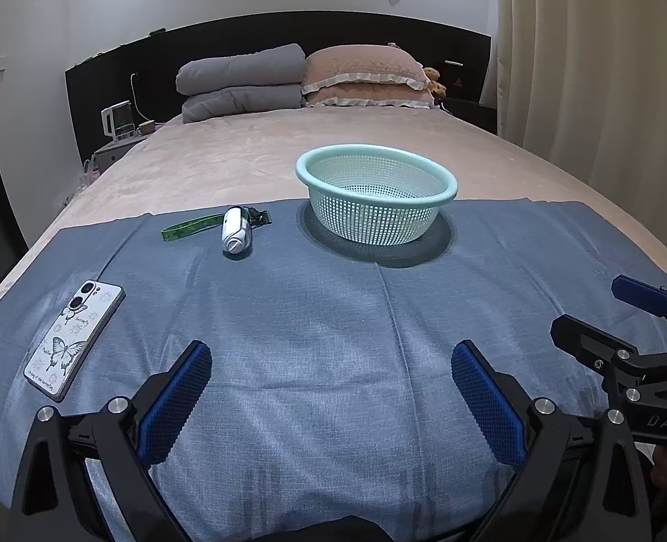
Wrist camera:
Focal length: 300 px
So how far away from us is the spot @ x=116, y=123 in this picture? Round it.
Estimated at 47 in.
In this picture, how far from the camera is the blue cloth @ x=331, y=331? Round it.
Maybe 10 in.
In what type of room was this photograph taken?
A bedroom.
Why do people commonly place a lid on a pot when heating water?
A lid retains heat, so the water boils sooner.
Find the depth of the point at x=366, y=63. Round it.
The camera is 47 in from the point at x=366, y=63.
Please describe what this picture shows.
A gripper with blue pads is positioned before a bed partly covered by a blue-grey cloth, on which rest a phone with a butterfly design, a small silver-and-white object with a green strap, and a pale turquoise basket, with pillows and folded bedding behind them.
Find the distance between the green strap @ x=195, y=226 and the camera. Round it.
15 in from the camera.
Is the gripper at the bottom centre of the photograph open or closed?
It is open.
